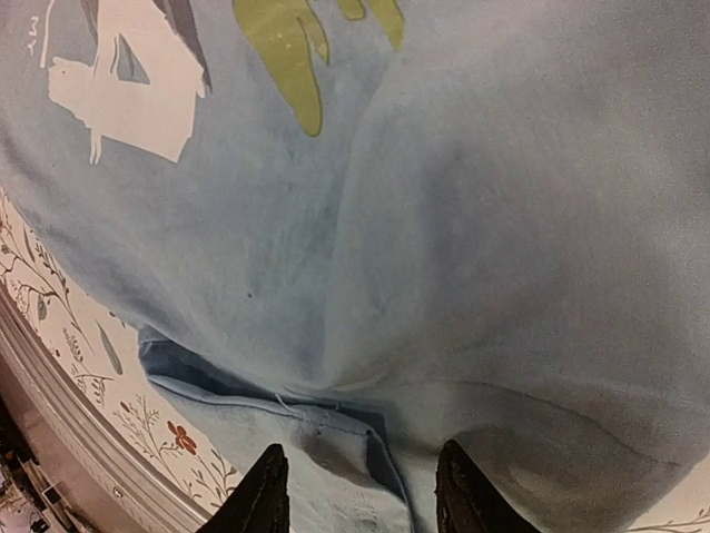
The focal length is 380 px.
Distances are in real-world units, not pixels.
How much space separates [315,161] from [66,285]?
172mm

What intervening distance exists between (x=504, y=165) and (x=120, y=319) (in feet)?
0.53

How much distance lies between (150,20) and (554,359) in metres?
0.16

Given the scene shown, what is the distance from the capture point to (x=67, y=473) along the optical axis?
0.33 m

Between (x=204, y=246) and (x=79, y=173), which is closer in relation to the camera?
(x=204, y=246)

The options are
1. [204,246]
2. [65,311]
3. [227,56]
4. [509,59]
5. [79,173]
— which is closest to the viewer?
[509,59]

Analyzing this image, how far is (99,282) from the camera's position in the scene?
0.14 m

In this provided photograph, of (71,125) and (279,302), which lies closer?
(279,302)

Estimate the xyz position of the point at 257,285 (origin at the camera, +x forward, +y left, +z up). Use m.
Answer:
(0.105, 0.027, -0.005)

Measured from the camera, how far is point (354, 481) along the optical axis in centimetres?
11.1

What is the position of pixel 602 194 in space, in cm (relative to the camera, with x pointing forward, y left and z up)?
(6.4, -5.0, 1.4)

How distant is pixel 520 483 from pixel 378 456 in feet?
0.14

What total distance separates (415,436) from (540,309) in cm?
5.1

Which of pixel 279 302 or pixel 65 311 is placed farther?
pixel 65 311

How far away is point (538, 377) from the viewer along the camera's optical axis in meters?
0.08

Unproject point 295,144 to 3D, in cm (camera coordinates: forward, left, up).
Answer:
(9.0, 1.5, 3.0)

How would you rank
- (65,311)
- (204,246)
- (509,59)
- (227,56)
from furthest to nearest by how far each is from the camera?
1. (65,311)
2. (204,246)
3. (227,56)
4. (509,59)

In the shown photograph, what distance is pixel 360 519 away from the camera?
0.12 metres

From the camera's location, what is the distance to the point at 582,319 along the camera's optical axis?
7.2 cm

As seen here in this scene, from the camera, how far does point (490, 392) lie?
8.6cm

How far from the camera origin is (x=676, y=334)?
0.07m

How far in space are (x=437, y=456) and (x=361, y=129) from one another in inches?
3.52

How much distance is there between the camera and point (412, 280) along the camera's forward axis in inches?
3.35
